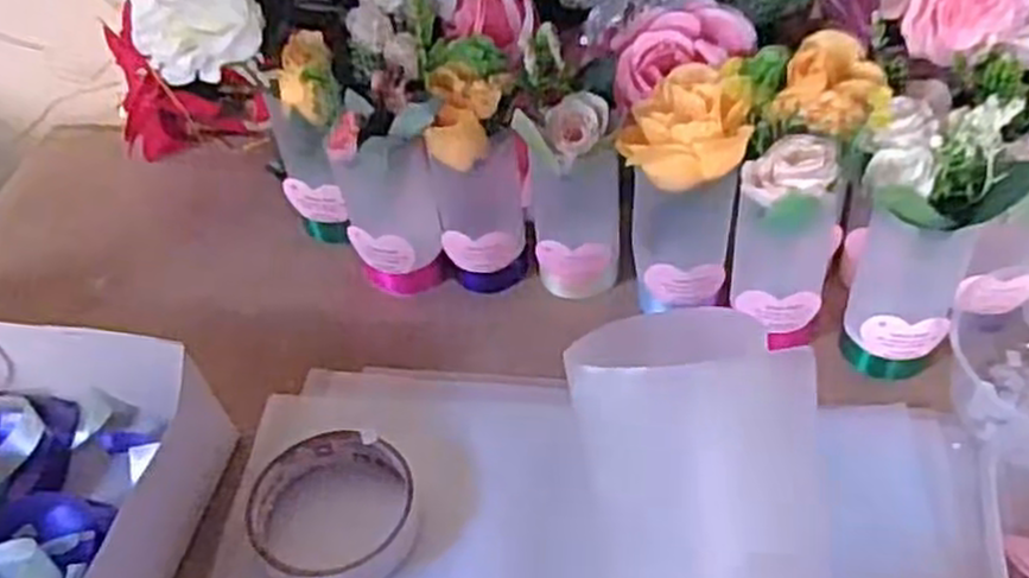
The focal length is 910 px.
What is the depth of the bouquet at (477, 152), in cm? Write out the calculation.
Opposite edges: (455, 38), (497, 292)
Real span ≈ 15.3 cm
Apparent span = sqrt((497 - 455)^2 + (292 - 38)^2) = 257 px
Distance = focal length * real span / apparent span = 910 * 15.3 / 257 = 54.2 cm
